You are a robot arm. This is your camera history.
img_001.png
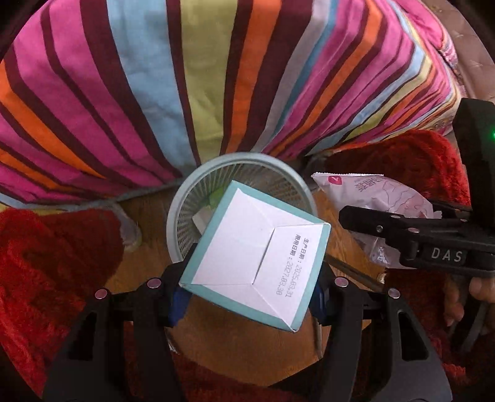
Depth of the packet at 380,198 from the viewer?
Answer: About 11.5 cm
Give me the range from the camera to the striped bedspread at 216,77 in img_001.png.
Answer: About 11.1 cm
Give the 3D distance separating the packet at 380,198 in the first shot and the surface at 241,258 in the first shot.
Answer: About 11.1 cm
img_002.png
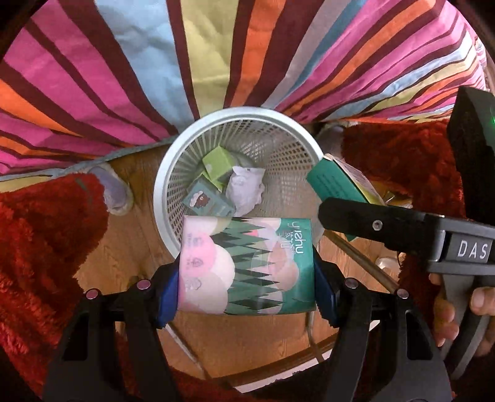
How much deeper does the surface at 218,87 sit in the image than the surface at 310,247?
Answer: About 4.5 cm
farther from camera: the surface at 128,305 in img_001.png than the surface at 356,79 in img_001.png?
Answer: No
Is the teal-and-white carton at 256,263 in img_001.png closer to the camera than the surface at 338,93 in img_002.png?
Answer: Yes
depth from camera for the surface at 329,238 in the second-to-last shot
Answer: About 57.6 cm
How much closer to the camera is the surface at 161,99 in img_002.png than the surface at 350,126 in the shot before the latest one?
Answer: 12.6 cm
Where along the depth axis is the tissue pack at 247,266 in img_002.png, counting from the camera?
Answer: About 8.6 cm
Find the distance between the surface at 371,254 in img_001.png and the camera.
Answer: About 10.9 cm
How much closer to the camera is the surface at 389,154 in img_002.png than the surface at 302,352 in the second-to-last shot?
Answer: 31.0 cm
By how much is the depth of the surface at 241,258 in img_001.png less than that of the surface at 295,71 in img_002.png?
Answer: 5.0 cm
